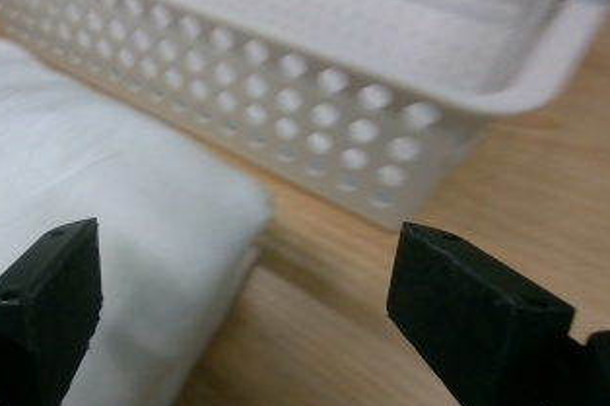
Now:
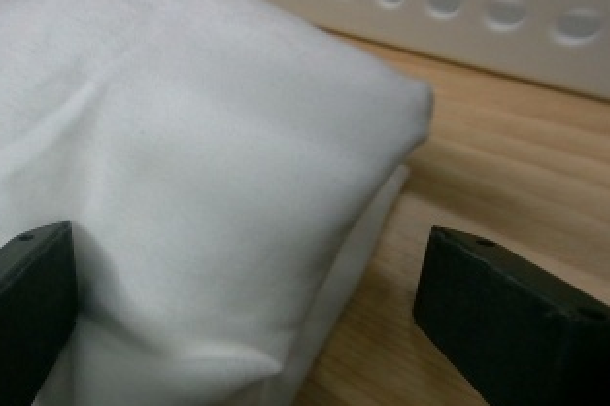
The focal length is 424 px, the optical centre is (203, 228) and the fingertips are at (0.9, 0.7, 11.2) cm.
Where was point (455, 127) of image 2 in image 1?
[291, 225]
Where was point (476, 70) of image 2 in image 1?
[305, 191]
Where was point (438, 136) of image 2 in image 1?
[280, 230]
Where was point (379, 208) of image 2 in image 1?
[241, 271]
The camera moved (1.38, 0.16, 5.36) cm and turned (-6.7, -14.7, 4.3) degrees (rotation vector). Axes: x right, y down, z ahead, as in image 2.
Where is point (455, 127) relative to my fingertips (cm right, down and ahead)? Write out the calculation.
In image 1: (291, 225)
Lens distortion: small
With the camera's turn undone = (291, 225) rotated by (6.7, 14.7, -4.3) degrees = (413, 161)
Shift in x = 413 - 455 = -42 px
Pixels from centre = 413 - 203 = 210 px
Depth = (focal length * move right - pixels from centre * move ahead) / shift = (424 * 1.38 - 210 * 5.36) / (-42) = (585.12 - 1125.6) / (-42) = -540.48 / (-42) = 12.9 cm
Right of the camera = (x - centre x) * depth / focal length = (455 - 203) * 12.9 / 424 = 7.7 cm
Down from the camera = (y - centre y) * depth / focal length = (127 - 228) * 12.9 / 424 = -3.1 cm
Offset = (right, down, depth) - fingertips = (7.7, -3.1, 12.9) - (0.9, 0.7, 11.2) = (6.8, -3.8, 1.7) cm
Between the fingers? no
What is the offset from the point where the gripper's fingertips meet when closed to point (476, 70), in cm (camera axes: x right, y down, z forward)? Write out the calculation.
In image 1: (305, 191)
Lens distortion: small
With the camera's turn undone = (305, 191) rotated by (6.7, 14.7, -4.3) degrees = (428, 121)
Shift in y = 121 - 70 = 51 px
Pixels from centre = 121 - 228 = -107 px
Depth = (focal length * move down - pixels from centre * move ahead) / shift = (424 * 0.16 - (-107) * 5.36) / 51 = (67.84 - (-573.52)) / 51 = 641.36 / 51 = 12.6 cm
Right of the camera = (x - centre x) * depth / focal length = (476 - 203) * 12.6 / 424 = 8.1 cm
Down from the camera = (y - centre y) * depth / focal length = (70 - 228) * 12.6 / 424 = -4.7 cm
Offset = (right, down, depth) - fingertips = (8.1, -4.7, 12.6) - (0.9, 0.7, 11.2) = (7.2, -5.4, 1.4) cm
Between the fingers? no
